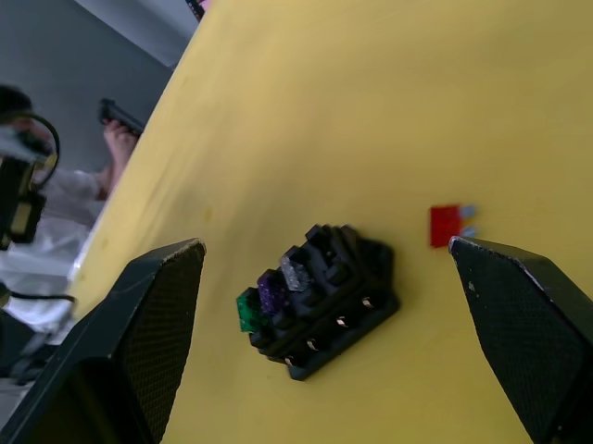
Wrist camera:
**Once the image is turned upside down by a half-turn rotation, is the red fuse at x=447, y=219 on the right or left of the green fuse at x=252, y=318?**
left

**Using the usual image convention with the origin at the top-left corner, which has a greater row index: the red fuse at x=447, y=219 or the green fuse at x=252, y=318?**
the green fuse

